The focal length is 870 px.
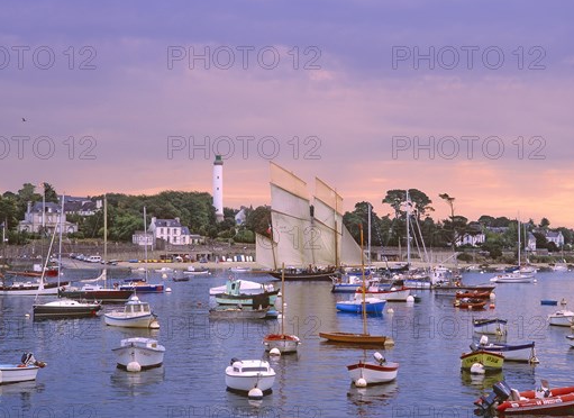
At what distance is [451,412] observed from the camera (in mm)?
43833

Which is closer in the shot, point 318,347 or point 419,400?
point 419,400

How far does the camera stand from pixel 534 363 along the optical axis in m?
57.0

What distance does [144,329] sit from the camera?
77.5 metres

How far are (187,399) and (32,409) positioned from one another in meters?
7.93

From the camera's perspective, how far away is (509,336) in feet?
250

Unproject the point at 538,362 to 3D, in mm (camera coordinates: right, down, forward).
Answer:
(16610, 10126, 57613)

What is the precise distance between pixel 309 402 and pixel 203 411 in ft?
18.6

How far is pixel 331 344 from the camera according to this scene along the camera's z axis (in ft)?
218

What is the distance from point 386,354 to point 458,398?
15.7m

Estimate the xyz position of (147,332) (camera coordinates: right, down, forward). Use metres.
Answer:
(-12.25, 10.82, 76.31)

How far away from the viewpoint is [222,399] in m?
46.2

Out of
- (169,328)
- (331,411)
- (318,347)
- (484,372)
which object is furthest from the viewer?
(169,328)

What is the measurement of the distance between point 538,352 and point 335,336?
595 inches

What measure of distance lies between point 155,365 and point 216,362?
506 centimetres

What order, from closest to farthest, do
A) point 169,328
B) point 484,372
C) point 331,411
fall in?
1. point 331,411
2. point 484,372
3. point 169,328

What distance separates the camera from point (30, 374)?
4989cm

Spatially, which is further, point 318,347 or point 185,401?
point 318,347

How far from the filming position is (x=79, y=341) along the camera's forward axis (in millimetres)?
69503

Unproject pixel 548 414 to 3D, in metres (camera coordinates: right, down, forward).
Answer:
(12.89, 10.10, 43.01)

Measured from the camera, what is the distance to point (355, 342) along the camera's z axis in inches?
2591

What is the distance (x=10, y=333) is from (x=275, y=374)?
3360cm

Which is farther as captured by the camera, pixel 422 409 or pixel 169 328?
pixel 169 328
